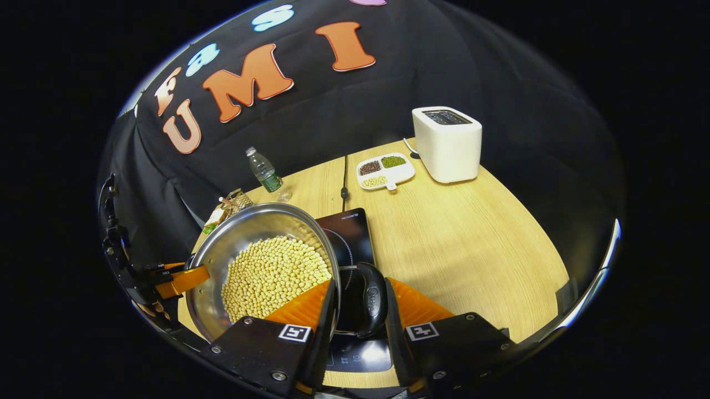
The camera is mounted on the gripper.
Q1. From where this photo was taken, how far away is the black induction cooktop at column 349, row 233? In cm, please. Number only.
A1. 29.8

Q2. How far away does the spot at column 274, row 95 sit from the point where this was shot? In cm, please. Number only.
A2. 49.1

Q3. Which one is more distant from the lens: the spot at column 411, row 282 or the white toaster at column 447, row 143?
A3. white toaster at column 447, row 143

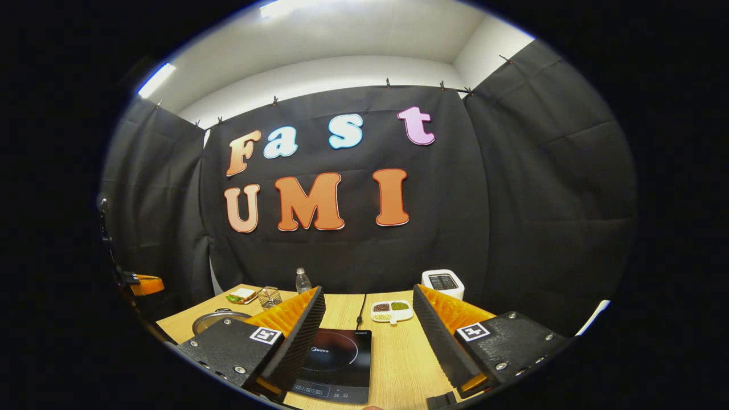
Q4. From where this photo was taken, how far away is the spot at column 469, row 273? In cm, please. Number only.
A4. 81.1

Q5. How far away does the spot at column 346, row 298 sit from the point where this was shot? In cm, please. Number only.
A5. 73.5

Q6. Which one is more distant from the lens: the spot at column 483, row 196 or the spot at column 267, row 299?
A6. spot at column 483, row 196

